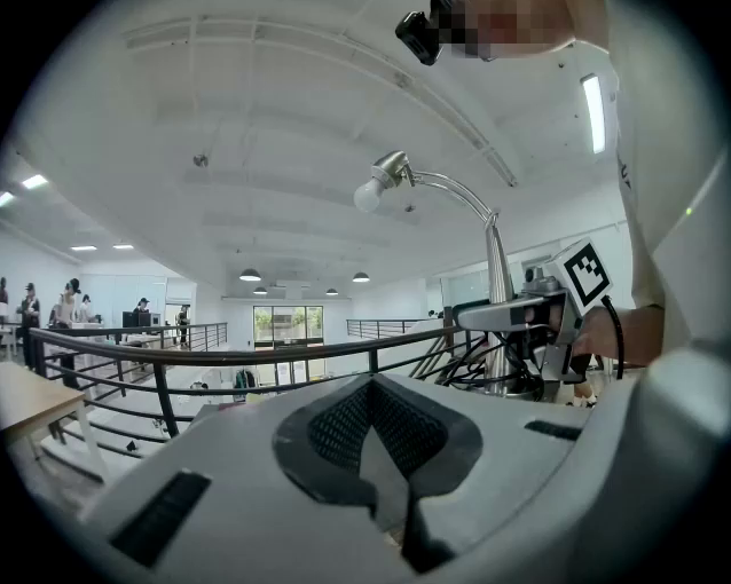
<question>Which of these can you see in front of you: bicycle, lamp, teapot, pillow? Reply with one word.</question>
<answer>Lamp</answer>
<question>Pixel (290,243) further away than the railing at (276,354)? True or false?</question>
<answer>True.</answer>
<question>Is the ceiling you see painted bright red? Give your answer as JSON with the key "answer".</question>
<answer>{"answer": "no"}</answer>
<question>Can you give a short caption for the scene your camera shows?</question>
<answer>Desk lamp in a white, open hall</answer>
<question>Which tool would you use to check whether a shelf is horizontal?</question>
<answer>A spirit level</answer>
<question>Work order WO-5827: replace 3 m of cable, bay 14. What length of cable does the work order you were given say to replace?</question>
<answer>3 m</answer>
